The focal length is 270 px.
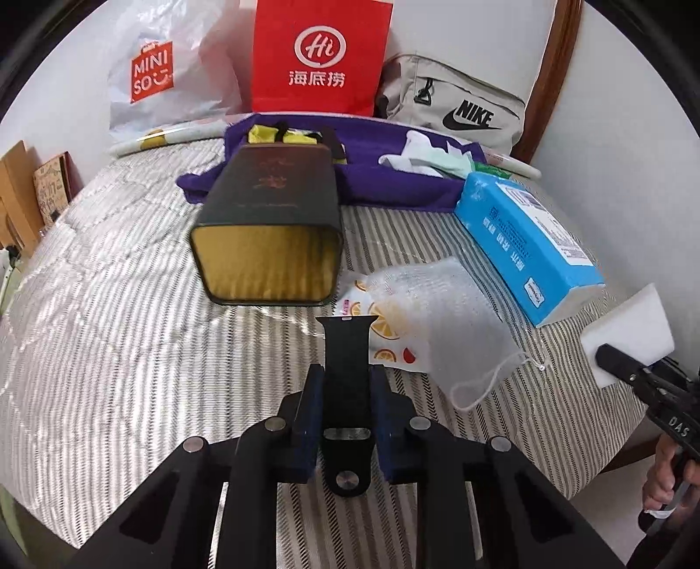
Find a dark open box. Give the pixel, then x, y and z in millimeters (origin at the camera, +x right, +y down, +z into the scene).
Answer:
(267,228), at (-36, -35, 118)

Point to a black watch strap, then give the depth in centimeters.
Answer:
(348,350), 12.7 centimeters

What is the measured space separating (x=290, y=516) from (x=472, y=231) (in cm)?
27.6

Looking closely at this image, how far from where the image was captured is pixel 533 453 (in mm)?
125

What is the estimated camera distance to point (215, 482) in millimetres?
63

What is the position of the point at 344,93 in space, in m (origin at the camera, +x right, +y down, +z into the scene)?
(-0.003, -0.371, 0.370)

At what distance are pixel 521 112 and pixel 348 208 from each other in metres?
0.555

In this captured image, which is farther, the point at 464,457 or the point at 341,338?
the point at 341,338

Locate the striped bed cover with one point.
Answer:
[109,328]

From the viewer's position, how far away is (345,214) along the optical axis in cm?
23.7

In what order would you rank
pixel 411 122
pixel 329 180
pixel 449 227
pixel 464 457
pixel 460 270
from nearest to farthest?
pixel 464 457
pixel 329 180
pixel 460 270
pixel 449 227
pixel 411 122

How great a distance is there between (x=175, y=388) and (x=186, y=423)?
0.022 m

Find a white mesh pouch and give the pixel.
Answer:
(438, 323)

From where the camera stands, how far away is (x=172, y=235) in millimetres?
193

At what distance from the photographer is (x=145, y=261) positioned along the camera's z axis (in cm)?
17.3

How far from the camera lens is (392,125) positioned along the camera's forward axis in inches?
14.19

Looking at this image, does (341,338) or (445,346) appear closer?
(341,338)

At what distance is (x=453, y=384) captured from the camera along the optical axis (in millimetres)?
150

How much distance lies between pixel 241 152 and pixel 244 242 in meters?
0.099

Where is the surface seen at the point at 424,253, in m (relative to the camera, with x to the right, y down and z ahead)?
(0.067, -0.043, 0.220)

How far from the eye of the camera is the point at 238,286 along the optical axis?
0.482ft
